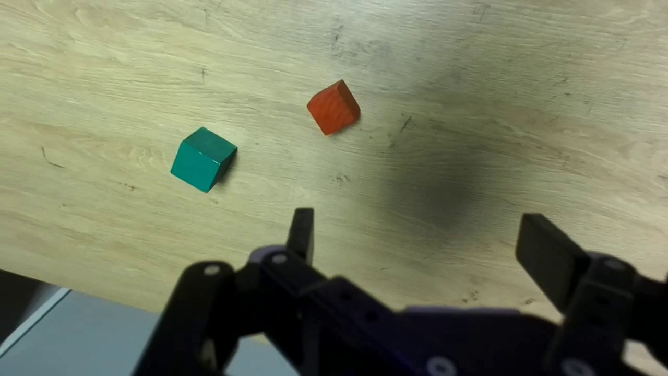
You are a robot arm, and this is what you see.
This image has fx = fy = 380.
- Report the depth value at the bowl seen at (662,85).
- not in the image
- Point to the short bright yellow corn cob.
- not in this picture
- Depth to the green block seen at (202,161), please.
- 0.444m
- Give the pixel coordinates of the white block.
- no white block visible
